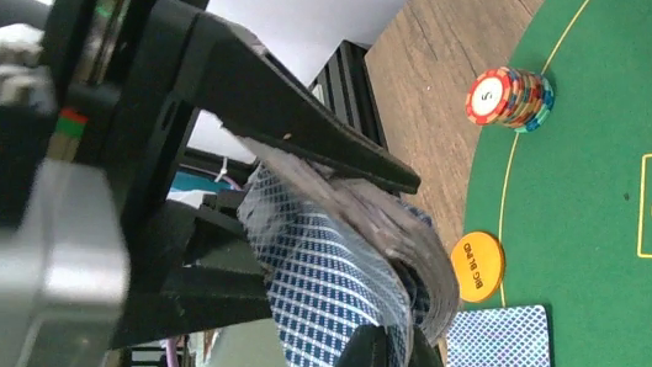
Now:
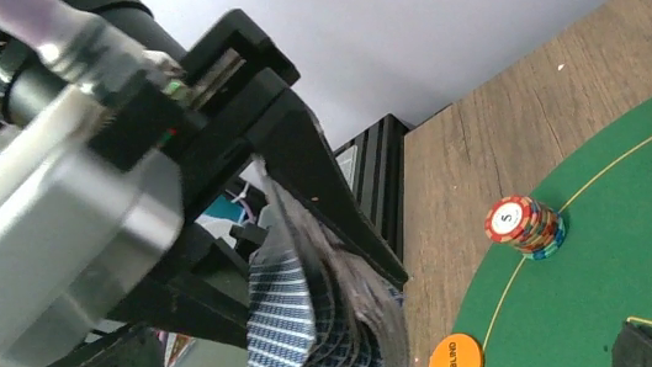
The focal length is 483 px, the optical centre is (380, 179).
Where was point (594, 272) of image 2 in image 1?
[595, 122]
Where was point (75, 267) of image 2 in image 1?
moved
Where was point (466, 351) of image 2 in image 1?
[483, 248]
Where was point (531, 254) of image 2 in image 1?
[524, 126]
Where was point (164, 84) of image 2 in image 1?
moved
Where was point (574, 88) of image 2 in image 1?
out of view
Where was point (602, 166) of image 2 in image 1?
[575, 10]
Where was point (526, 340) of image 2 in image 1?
[542, 216]
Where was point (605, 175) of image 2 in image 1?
[581, 17]
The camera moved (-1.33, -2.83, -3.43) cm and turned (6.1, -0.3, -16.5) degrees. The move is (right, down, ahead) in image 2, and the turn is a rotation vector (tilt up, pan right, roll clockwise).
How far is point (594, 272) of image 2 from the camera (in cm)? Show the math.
In image 1: (595, 122)
Lens distortion: small
Without the rotation = (595, 122) rotated by (-6.1, 0.3, 16.5) degrees = (598, 237)
Disparity in y = 237 - 272 = -35 px
Pixels from centre = 237 - 179 = 58 px
Depth = (focal length * move down - pixels from centre * move ahead) / disparity = (483 * (-2.83) - 58 * (-3.43)) / (-35) = (-1366.89 - (-198.94)) / (-35) = -1167.95 / (-35) = 33.4 cm
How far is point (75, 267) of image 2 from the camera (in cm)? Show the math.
In image 1: it moved, so can't triangulate
Estimated depth ~ 8.1 cm
